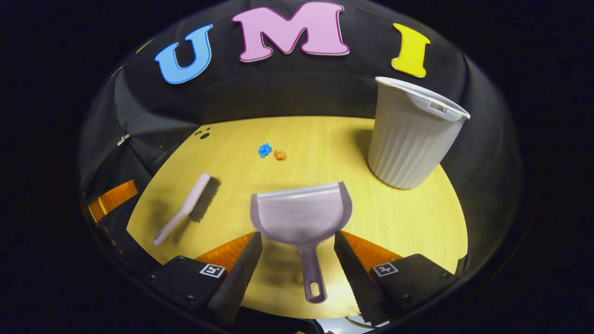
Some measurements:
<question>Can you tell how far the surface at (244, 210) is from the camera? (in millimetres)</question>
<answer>308 millimetres</answer>
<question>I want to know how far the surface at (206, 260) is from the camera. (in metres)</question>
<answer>0.08 metres</answer>
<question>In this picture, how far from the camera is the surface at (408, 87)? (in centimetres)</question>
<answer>22 centimetres</answer>
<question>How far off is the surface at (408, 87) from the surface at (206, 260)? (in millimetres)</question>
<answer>463 millimetres</answer>
